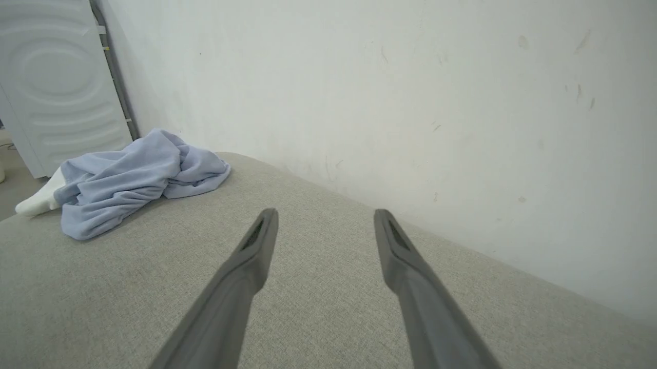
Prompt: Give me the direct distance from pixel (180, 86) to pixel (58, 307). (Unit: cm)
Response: 93.5

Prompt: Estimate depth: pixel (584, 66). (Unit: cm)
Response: 28.4

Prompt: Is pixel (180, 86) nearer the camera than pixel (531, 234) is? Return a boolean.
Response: False

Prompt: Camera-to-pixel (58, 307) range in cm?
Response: 22.8

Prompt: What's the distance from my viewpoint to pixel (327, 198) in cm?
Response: 44.0

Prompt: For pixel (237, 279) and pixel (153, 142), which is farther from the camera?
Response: pixel (153, 142)

